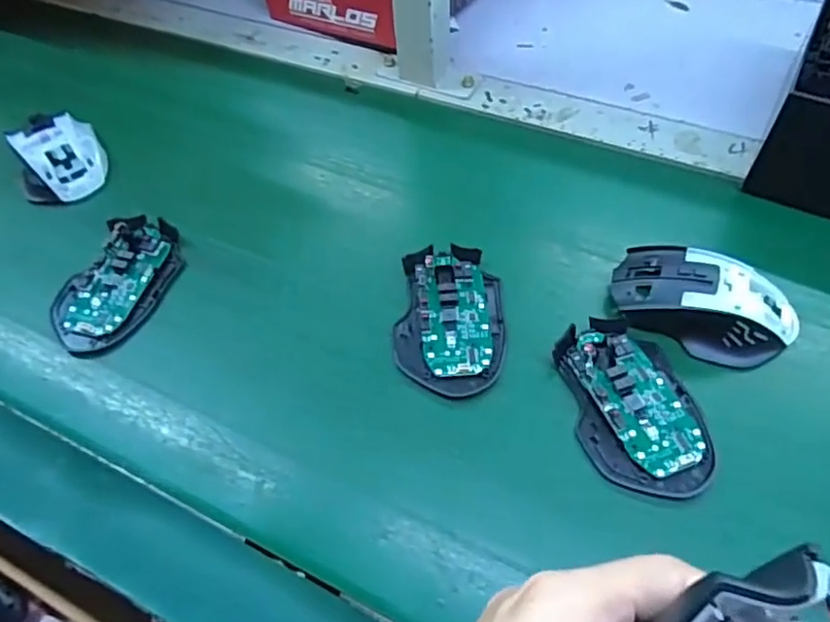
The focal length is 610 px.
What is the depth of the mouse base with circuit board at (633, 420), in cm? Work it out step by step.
Endpoints: (571, 324), (689, 498)
Actual size ≈ 12.6 cm
Apparent size = √((689 − 571)² + (498 − 324)²) = 210 px
Depth = focal length × actual size / apparent size = 610 × 12.6 / 210 = 36.6 cm
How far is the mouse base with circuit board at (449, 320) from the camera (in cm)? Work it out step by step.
Endpoints: (452, 242), (452, 399)
Actual size ≈ 10.7 cm
Apparent size = 399 − 242 = 157 px
Depth = focal length × actual size / apparent size = 610 × 10.7 / 157 = 41.6 cm
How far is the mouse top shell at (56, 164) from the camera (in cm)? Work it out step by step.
Endpoints: (12, 150), (106, 150)
Actual size ≈ 8.0 cm
Apparent size = 106 − 12 = 94 px
Depth = focal length × actual size / apparent size = 610 × 8.0 / 94 = 51.9 cm
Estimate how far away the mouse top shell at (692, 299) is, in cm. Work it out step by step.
Endpoints: (621, 261), (789, 345)
Actual size ≈ 12.2 cm
Apparent size = √((789 − 621)² + (345 − 261)²) = 188 px
Depth = focal length × actual size / apparent size = 610 × 12.2 / 188 = 39.6 cm
